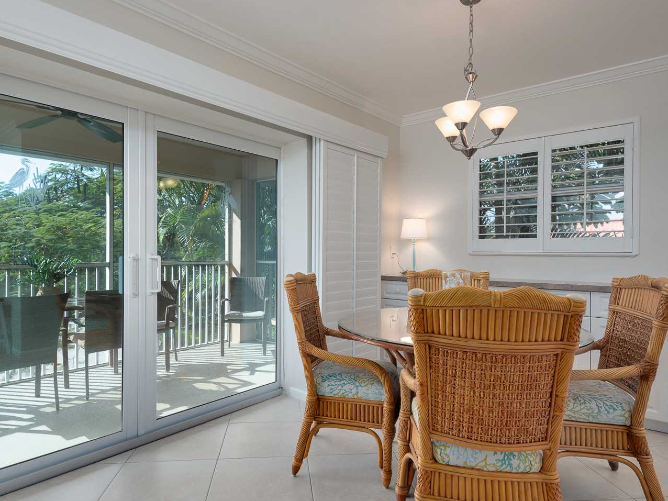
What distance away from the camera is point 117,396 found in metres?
2.42

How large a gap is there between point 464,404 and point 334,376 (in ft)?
2.95

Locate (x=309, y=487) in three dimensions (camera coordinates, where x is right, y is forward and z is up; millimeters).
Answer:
(-129, 2094, -1179)

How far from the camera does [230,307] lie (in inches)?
125

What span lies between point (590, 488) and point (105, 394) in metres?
2.63

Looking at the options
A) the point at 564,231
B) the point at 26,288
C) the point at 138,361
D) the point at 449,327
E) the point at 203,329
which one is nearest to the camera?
the point at 449,327

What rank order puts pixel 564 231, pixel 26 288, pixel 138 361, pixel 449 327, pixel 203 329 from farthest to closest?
1. pixel 564 231
2. pixel 203 329
3. pixel 138 361
4. pixel 26 288
5. pixel 449 327

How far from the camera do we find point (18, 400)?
203 centimetres

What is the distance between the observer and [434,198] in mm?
4286

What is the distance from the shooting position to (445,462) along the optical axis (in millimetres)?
1457

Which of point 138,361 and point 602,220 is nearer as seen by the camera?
point 138,361

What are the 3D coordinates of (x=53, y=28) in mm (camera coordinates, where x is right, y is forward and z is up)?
(-1258, 1842, 993)

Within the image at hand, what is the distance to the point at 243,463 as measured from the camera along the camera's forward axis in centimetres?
231

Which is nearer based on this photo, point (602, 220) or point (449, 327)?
point (449, 327)

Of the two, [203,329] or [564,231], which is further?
[564,231]

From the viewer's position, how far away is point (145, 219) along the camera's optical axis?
8.37ft

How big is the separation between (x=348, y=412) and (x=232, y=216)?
1.72m

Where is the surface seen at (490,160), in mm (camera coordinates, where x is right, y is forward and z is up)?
(1411, 3994, 818)

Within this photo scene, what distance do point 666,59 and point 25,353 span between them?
14.9ft

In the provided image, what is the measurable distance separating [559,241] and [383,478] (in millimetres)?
2519

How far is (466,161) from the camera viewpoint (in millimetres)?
4092

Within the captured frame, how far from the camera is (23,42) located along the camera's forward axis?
5.75 ft

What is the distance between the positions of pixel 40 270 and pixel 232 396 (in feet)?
5.29
